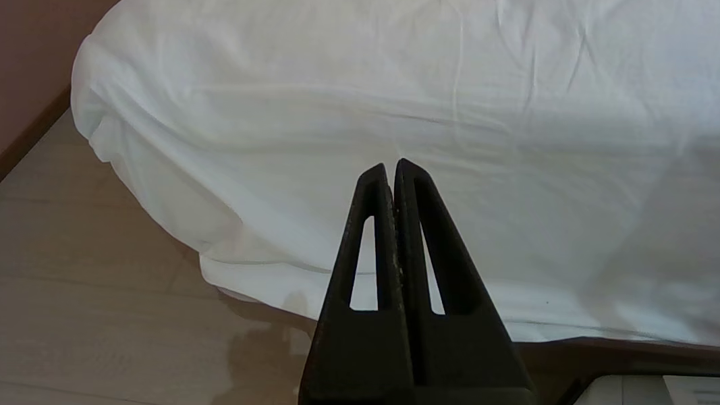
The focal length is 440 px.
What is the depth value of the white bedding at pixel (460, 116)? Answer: 330 mm.
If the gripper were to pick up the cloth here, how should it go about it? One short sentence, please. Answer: Pinch a loose fold near the edge and lift slowly so the fabric doesn't snag or tear.
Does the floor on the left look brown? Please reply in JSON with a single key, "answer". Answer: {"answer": "yes"}
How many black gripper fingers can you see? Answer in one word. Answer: Two
